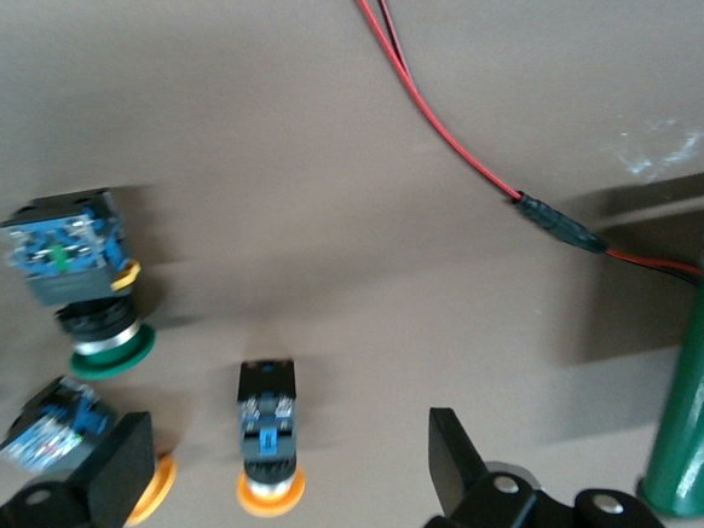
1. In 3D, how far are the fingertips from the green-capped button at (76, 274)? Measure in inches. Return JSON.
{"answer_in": 4.2}
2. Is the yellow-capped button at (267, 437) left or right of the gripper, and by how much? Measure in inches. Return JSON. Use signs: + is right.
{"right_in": -0.7}
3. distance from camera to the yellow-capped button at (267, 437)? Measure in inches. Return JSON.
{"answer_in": 9.4}
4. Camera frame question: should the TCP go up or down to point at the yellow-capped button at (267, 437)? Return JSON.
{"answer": "down"}
